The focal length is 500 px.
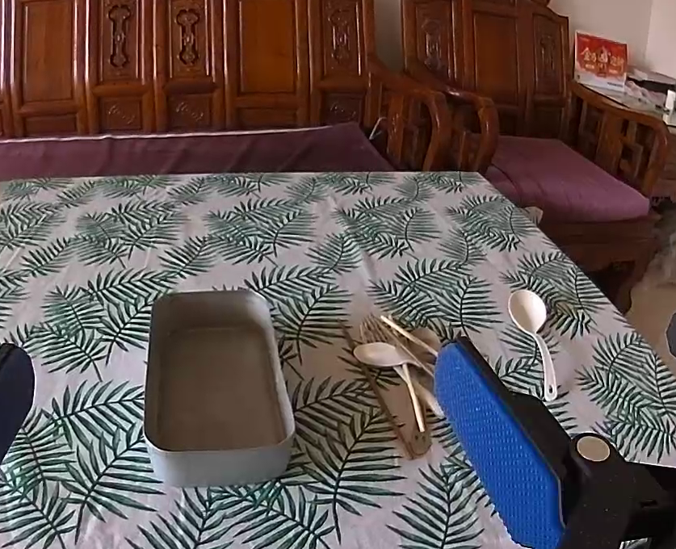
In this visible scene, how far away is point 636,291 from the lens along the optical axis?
5.257 feet

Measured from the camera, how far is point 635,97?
5.405 ft

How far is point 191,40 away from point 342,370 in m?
1.25

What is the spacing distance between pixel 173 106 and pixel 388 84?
66.6cm

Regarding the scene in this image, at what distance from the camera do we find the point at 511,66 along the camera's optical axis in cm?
160.7

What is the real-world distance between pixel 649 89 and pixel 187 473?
82.91 inches

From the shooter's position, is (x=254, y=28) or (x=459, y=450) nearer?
(x=459, y=450)

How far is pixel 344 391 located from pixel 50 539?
0.31 metres

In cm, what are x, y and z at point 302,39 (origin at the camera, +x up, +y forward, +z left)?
(73.2, 143.1, 9.1)

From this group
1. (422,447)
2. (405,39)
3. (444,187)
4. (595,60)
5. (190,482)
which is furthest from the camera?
(595,60)

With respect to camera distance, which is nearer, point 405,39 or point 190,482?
point 190,482

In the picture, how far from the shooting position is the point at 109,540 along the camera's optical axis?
0.32m

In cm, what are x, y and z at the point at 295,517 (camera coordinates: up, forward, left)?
(-20.1, 37.6, 2.6)

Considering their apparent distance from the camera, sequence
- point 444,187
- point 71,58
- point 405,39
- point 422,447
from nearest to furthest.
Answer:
point 422,447 → point 444,187 → point 71,58 → point 405,39

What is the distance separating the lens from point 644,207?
125.2 cm

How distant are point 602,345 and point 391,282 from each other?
310mm

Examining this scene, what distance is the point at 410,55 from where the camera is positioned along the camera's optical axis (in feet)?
5.04

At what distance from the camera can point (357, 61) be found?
1.50 m

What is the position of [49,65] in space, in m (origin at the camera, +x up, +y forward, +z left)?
(0.652, 1.273, 0.897)

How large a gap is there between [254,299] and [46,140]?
1167 mm

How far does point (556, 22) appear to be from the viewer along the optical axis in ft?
5.20

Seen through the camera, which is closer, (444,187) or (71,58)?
(444,187)

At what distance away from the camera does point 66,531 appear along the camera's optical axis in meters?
0.32
